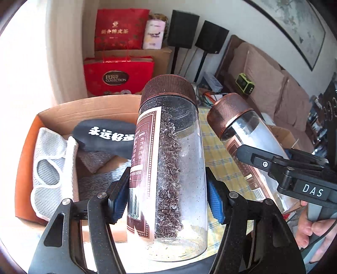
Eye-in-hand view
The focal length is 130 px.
Q1. Give the depth of the spot at (201, 33) relative to the camera. Round it.
A1. 65 cm

Q2. Estimate the distance from the camera to the spot at (177, 157). Round it.
A2. 9 cm

Q3. Does the camera see the spot at (220, 119) from a shorter distance than the spot at (241, 57)? True or false?
A3. true

